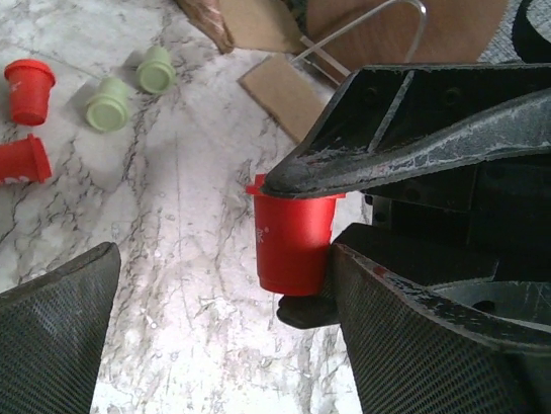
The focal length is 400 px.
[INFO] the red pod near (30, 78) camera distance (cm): 30
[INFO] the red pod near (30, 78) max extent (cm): 5
